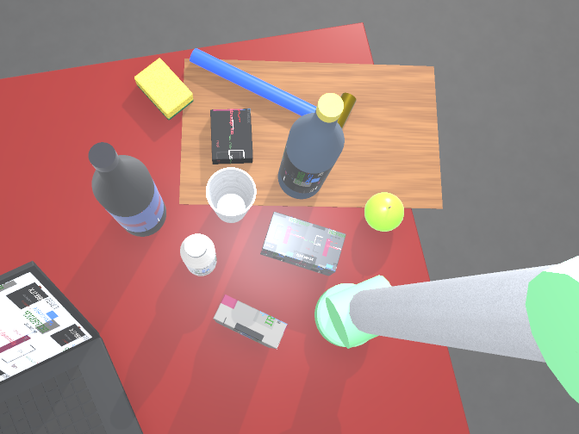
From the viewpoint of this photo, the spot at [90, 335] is 0.85 m away.
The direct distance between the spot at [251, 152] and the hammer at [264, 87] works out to 0.12 m.
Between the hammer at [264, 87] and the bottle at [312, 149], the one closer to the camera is the bottle.
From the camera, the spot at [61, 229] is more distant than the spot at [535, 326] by 0.62 m.
